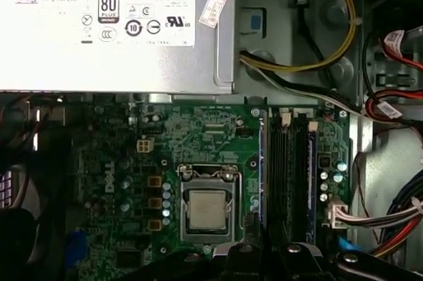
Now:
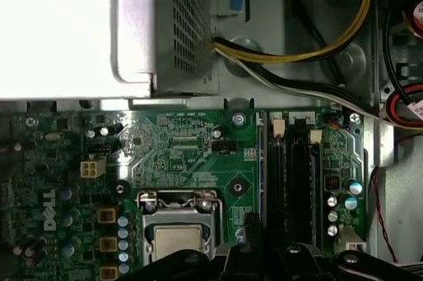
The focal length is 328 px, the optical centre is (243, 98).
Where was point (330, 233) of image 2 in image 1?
[321, 199]
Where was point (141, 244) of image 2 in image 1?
[179, 204]
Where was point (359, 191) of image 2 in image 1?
[344, 168]
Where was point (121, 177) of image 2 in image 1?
[165, 153]
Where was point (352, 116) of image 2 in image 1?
[341, 112]
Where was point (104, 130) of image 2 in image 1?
[155, 117]
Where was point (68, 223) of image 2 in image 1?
[125, 187]
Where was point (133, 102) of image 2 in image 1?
[174, 97]
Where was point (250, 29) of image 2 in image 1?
[266, 44]
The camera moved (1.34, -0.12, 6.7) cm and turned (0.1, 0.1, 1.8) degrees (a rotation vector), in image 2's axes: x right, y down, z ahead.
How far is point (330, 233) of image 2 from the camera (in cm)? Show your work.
Match in image 1: (321, 199)
Lens distortion: small
Corrected for the turn = (321, 199) rotated by (-0.1, -0.1, -1.8) degrees = (324, 197)
Shift in y = 197 - 233 = -36 px
Pixels from centre = 197 - 98 = 99 px
Depth = (focal length * move down - pixels from centre * move ahead) / shift = (328 * (-0.12) - 99 * 6.7) / (-36) = (-39.36 - 663.3) / (-36) = -702.66 / (-36) = 19.5 cm
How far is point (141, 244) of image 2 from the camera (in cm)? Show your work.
Match in image 1: (179, 204)
Lens distortion: small
Corrected for the turn = (179, 204) rotated by (-0.1, -0.1, -1.8) degrees = (182, 207)
Shift in x = 182 - 141 = 41 px
Pixels from centre = 182 - 243 = -61 px
Depth = (focal length * move right - pixels from centre * move ahead) / shift = (328 * 1.34 - (-61) * 6.7) / 41 = (439.52 - (-408.7)) / 41 = 848.22 / 41 = 20.7 cm
